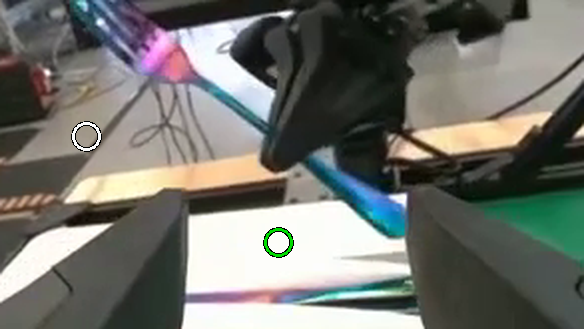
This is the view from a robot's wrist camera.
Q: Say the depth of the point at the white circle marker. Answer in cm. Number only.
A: 341.8
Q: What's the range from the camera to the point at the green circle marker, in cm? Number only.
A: 56.9
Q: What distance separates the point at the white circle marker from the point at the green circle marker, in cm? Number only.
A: 306.0
